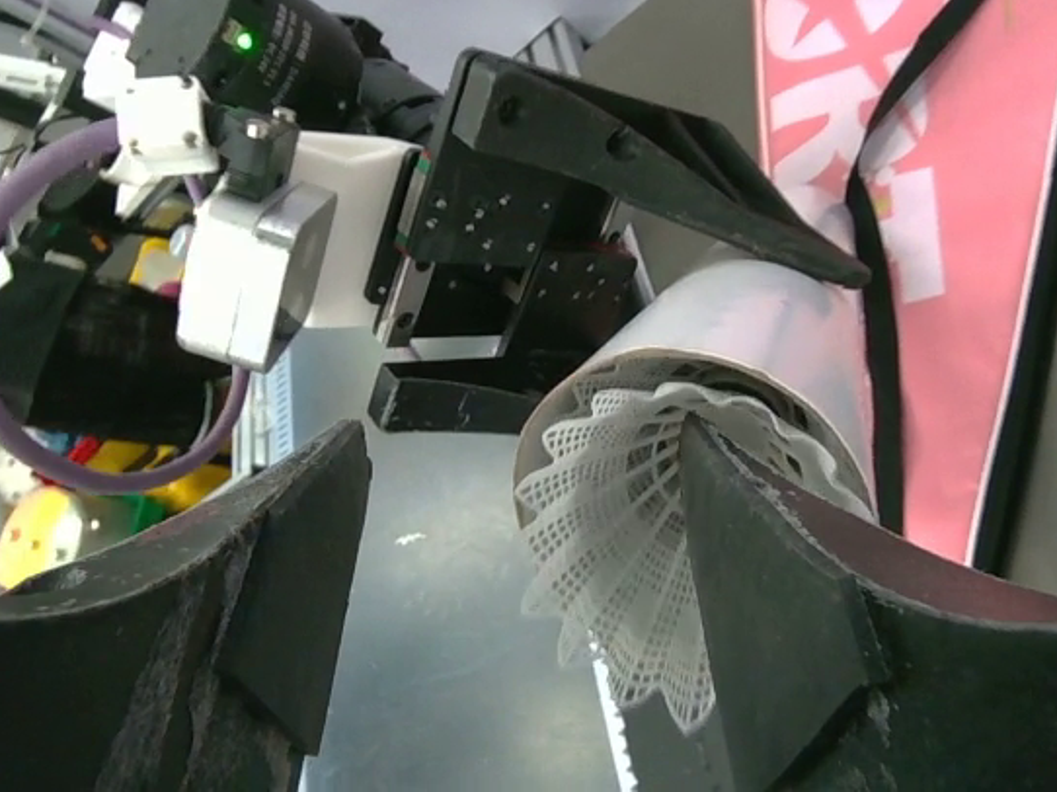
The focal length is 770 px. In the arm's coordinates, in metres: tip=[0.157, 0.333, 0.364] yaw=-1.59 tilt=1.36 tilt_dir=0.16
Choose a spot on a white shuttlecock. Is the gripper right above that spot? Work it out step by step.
White shuttlecock: at (607, 529)
Where the gripper would land: (555, 444)
Gap right in the picture ≈ 0.003 m
Gap up in the picture ≈ -0.016 m
Picture right, in the arm's axes = (cos(yaw), sin(yaw)) = (cos(-1.59), sin(-1.59)) = (-0.019, -1.000)
Picture up, in the arm's axes = (-sin(yaw), cos(yaw)) = (1.000, -0.019)
Move = gap right × picture right + gap up × picture up = 0.003 × (-0.019, -1.000) + (-0.016) × (1.000, -0.019) = (-0.016, -0.003) m
New position = tip + move = (0.157, 0.333) + (-0.016, -0.003) = (0.141, 0.330) m
Length of the move = √((-0.016)² + (-0.003)²) = 0.016 m
Lined up (within 0.02 m)? 0.016 < 0.02, so yes
